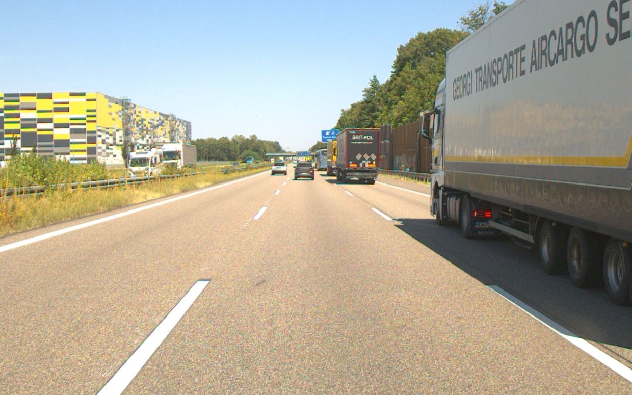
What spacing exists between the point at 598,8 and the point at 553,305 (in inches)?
131

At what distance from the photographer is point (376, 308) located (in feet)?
28.6

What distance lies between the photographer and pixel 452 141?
19.3 m

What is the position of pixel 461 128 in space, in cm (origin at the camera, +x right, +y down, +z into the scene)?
(315, -142, 1770)

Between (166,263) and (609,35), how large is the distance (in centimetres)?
691

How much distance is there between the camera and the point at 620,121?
8.94 metres

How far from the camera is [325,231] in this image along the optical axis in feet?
60.1

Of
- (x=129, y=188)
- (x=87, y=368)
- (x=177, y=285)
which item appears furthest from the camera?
(x=129, y=188)

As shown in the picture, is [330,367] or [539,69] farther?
[539,69]

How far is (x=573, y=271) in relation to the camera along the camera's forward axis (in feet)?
35.5

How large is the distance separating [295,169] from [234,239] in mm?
55328

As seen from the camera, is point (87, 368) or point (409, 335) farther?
point (409, 335)

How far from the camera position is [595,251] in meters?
10.5

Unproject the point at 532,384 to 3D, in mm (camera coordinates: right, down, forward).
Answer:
(1504, 1233, 5755)

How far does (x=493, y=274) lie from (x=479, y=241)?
4.60m

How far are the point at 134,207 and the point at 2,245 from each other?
494 inches

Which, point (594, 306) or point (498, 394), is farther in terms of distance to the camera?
point (594, 306)

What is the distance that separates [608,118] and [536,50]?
3.12m

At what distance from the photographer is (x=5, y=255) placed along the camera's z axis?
1343 cm

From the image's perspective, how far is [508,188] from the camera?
1359cm

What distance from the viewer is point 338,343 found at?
22.8 ft

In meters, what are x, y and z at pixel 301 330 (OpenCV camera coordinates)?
(-0.13, 1.15, 7.54)

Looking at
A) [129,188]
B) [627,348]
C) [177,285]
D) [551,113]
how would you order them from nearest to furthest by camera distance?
1. [627,348]
2. [177,285]
3. [551,113]
4. [129,188]
